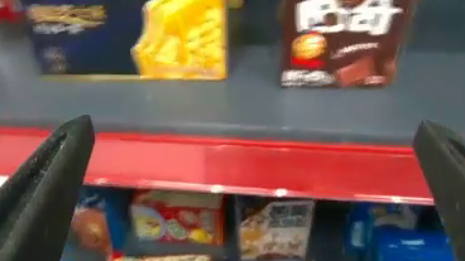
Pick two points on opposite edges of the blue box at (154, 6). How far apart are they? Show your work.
True size ≈ 14.7 cm
Edge pixels: (24, 14), (228, 3)
Apparent size = √((228 − 24)² + (14 − 3)²) = 204 px
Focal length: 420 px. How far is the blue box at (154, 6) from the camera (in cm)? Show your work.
Depth = focal length × true size ÷ apparent size = 420 × 14.7 ÷ 204 = 30.3 cm
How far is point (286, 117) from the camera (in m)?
0.299
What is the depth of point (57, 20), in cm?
30.4
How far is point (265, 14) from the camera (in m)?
0.425
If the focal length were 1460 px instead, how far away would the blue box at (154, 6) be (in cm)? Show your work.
Depth = focal length × true size ÷ apparent size = 1460 × 14.7 ÷ 204 = 105.2 cm
